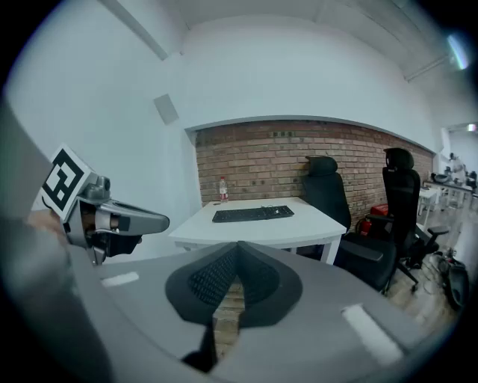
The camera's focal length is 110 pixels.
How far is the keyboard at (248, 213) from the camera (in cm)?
62.2
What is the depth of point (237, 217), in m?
0.60
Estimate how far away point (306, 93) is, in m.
0.68
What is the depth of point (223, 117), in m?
0.77
